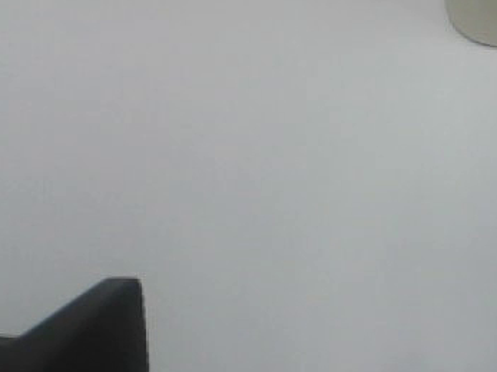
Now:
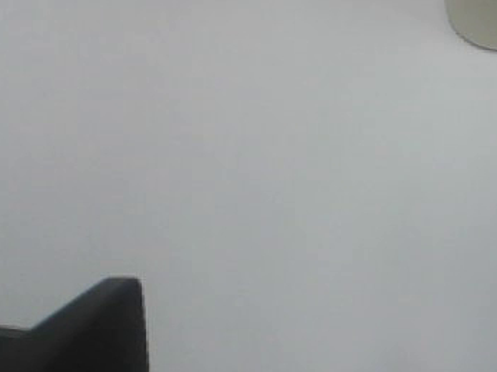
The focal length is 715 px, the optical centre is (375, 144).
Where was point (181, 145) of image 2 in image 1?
[185, 151]
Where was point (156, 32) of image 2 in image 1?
[158, 39]
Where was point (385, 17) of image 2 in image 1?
[386, 18]
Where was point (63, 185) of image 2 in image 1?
[70, 194]
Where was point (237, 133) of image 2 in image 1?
[241, 138]
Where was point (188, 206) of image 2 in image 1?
[194, 212]
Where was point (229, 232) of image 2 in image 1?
[236, 236]
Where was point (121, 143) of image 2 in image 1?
[126, 151]
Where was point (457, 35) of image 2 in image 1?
[458, 33]
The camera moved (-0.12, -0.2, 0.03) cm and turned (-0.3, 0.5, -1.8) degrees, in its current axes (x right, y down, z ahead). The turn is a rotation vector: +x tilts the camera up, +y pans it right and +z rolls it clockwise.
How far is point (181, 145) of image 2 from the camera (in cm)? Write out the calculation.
Same point in image 1: (185, 151)
Lens distortion: small
Corrected for the turn = (185, 151) rotated by (0.3, -0.5, 1.8) degrees = (178, 141)
Shift in y = 141 - 145 = -4 px, too small to triangulate
Estimated depth ~ 40.5 cm
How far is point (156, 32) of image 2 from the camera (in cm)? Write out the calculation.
Same point in image 1: (158, 39)
Lens distortion: small
Corrected for the turn = (158, 39) rotated by (0.3, -0.5, 1.8) degrees = (154, 28)
Shift in y = 28 - 32 = -4 px, too small to triangulate
Estimated depth ~ 44.5 cm
